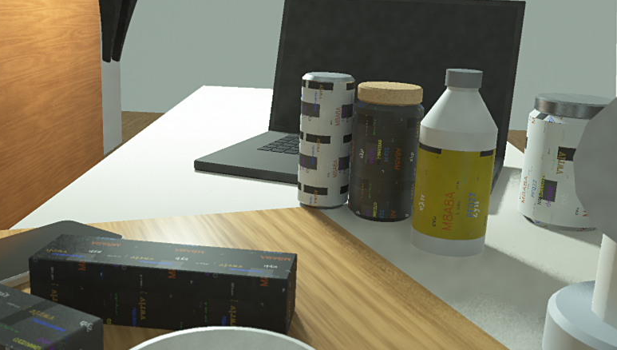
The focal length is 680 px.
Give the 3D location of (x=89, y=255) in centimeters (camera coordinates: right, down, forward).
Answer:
(-13.9, 5.1, 43.7)

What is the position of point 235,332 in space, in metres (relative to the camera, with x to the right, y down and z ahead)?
(-0.040, 0.087, 0.378)

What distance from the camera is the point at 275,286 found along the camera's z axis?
0.415 meters

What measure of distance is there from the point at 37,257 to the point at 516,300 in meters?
0.332

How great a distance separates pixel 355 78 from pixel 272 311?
2.040ft

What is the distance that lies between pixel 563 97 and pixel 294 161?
0.325 metres

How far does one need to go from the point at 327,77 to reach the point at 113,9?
0.211 m

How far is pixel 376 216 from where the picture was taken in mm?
659

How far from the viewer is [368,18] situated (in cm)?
98.9

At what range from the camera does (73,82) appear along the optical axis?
1.427 m

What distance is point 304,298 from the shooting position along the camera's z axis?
48.6cm

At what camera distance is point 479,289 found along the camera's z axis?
0.516 m

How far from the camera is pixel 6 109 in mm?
1123

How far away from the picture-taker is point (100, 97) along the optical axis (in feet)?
5.291

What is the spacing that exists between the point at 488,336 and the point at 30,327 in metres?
0.277

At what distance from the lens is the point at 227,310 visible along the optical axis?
42.3 cm

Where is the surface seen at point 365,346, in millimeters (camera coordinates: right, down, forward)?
(35, 106, 422)

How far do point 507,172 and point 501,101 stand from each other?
0.101 m
